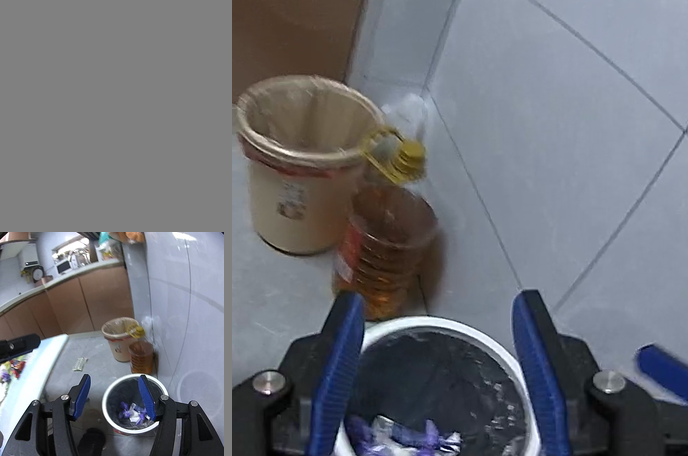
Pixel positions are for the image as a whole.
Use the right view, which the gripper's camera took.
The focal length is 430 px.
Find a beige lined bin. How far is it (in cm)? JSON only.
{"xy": [305, 165], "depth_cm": 66.8}
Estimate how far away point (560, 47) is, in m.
0.50
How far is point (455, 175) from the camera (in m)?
0.77
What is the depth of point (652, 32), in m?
0.36
